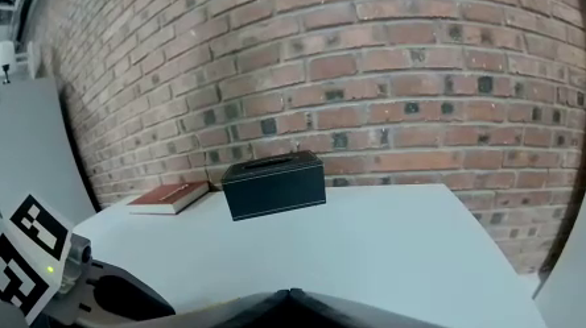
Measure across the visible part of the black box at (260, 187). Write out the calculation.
True size ≈ 19.6 cm
Edges: (225, 194), (324, 175)
Apparent size = √((324 − 225)² + (194 − 175)²) = 101 px
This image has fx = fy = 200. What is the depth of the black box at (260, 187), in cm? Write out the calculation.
Depth = focal length × true size / apparent size = 200 × 19.6 / 101 = 38.8 cm
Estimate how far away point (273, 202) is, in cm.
39.7
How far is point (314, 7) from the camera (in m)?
0.347
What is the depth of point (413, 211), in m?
0.329
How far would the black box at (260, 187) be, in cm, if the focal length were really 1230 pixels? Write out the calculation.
Depth = focal length × true size / apparent size = 1230 × 19.6 / 101 = 238.7 cm
